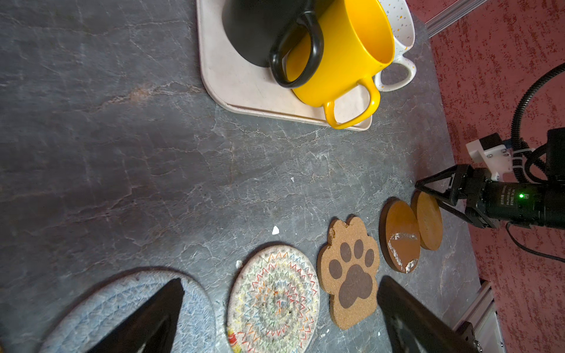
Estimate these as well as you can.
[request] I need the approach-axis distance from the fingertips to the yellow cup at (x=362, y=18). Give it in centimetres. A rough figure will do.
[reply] ~20 cm.
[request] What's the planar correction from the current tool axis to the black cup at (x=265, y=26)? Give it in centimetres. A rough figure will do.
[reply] Left 1 cm; up 12 cm.
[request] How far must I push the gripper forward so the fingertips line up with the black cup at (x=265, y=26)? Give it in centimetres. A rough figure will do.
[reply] ~16 cm.
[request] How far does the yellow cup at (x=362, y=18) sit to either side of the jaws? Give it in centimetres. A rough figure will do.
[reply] Right 9 cm.
